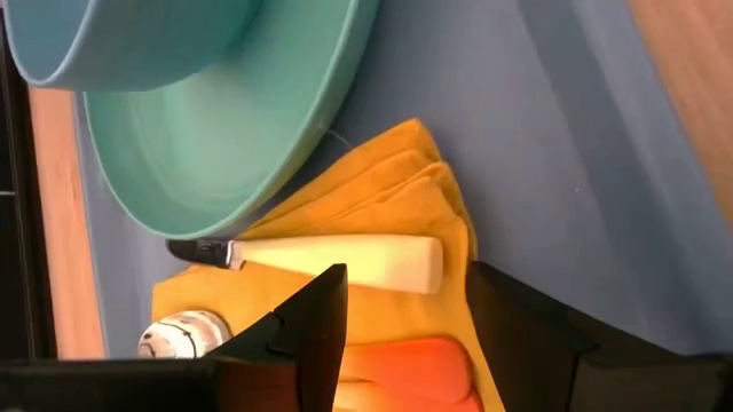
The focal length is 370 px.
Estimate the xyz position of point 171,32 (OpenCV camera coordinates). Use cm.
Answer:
(-7.7, -6.9, 14.3)

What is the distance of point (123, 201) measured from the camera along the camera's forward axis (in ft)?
0.699

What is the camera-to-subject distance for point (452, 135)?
0.127 meters

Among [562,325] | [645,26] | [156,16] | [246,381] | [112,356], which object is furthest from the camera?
[112,356]

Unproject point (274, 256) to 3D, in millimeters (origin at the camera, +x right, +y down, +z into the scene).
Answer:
(-41, 20, 160)

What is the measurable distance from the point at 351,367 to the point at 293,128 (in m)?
0.105

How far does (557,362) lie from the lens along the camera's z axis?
0.063 meters

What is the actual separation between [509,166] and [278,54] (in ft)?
0.403

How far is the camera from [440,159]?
0.409ft

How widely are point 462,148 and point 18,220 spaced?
1.797ft

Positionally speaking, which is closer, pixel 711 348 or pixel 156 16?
pixel 711 348

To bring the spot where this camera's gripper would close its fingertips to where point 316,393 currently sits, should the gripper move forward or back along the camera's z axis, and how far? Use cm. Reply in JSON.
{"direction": "back", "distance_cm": 3.8}

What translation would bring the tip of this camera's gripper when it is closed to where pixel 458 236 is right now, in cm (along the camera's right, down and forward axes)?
(1.8, -1.1, 0.7)

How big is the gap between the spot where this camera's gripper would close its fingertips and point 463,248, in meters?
0.021

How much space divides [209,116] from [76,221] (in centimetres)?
26.0

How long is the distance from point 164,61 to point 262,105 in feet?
0.151

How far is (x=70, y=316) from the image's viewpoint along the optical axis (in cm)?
38.4

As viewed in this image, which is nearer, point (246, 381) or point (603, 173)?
point (246, 381)

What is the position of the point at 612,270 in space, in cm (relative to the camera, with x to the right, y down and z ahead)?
(6.5, 1.6, 9.9)

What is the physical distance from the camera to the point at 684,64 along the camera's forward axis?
0.292ft

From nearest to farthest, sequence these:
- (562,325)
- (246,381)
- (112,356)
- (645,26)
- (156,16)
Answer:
(246,381)
(562,325)
(645,26)
(156,16)
(112,356)

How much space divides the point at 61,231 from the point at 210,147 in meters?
0.313

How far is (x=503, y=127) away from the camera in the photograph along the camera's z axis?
11.6 cm

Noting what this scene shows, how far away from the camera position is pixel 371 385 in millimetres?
139

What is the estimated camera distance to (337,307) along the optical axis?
87 millimetres

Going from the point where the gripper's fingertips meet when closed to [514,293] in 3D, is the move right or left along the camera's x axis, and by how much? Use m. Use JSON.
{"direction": "right", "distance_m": 0.022}

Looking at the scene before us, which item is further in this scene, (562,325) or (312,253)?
(312,253)
